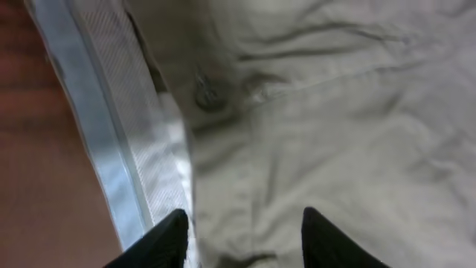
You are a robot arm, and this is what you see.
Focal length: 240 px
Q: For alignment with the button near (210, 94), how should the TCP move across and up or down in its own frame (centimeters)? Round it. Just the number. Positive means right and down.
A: [-2, -3]
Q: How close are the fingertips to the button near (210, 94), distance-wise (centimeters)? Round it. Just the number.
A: 7
